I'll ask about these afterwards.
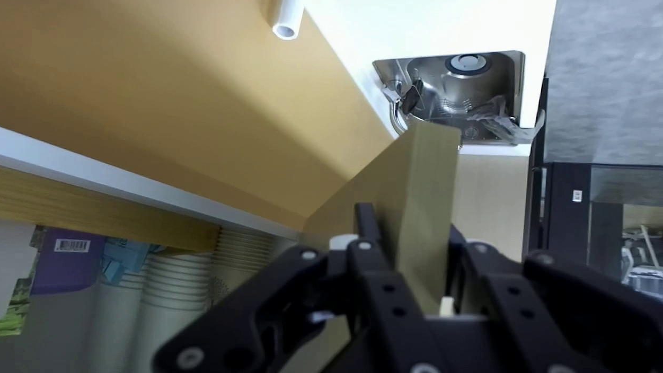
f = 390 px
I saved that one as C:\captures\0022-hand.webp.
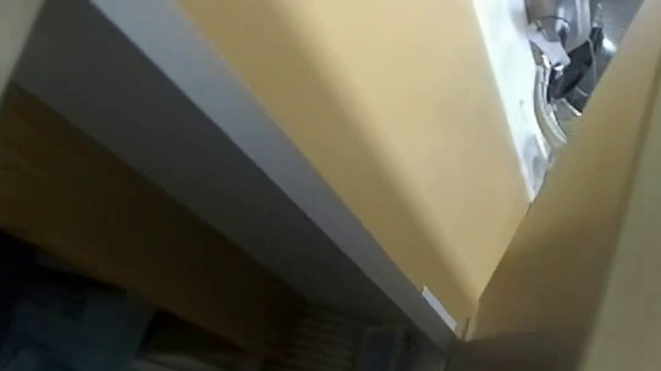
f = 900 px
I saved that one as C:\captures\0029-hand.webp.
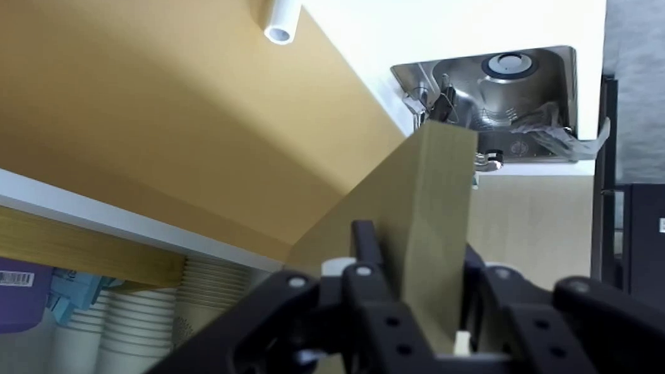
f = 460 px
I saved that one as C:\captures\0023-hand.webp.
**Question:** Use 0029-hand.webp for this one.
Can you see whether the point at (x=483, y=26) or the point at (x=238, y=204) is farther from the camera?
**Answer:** The point at (x=483, y=26)

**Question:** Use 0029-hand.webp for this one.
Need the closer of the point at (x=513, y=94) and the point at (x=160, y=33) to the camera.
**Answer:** The point at (x=160, y=33)

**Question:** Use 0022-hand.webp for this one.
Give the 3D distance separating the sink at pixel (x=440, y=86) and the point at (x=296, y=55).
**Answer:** Roughly 1.072 m

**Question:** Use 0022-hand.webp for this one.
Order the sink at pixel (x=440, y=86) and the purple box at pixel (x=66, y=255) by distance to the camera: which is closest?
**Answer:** The purple box

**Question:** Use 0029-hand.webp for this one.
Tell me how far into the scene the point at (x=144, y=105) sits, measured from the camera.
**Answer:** Roughly 0.229 m

